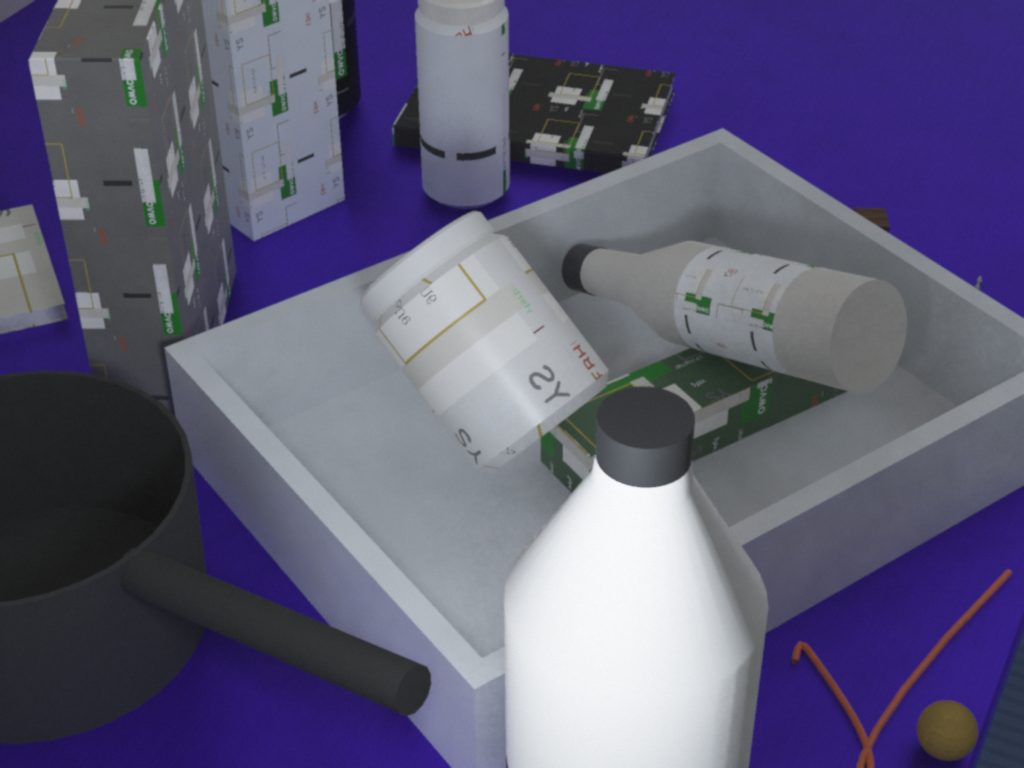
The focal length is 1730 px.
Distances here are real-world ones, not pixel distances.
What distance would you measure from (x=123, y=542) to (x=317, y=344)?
0.159 m

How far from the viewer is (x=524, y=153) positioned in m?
1.232

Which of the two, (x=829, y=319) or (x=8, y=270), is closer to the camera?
(x=829, y=319)

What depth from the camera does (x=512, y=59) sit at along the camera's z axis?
132.3 centimetres

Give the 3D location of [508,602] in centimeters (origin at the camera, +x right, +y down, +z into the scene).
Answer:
(-0.1, 7.2, 57.5)

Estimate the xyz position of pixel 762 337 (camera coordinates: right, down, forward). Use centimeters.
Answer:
(13.3, -2.5, 91.8)

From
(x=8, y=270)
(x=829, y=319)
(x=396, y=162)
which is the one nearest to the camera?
(x=829, y=319)

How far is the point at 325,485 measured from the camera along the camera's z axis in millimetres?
965

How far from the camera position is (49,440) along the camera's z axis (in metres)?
0.922

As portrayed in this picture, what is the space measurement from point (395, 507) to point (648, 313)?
18.2 cm

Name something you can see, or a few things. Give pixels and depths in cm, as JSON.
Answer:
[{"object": "bottle", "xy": [754, 309], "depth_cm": 92.1}, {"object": "jar", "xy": [483, 341], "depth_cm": 86.6}]

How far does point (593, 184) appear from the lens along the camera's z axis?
3.520 ft

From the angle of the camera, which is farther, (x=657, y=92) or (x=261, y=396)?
(x=657, y=92)

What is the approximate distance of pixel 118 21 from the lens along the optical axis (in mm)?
891

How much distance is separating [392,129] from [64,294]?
0.272 m

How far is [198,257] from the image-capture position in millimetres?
1008

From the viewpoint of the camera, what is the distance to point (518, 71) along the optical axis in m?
1.308

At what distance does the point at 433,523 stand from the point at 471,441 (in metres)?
0.076
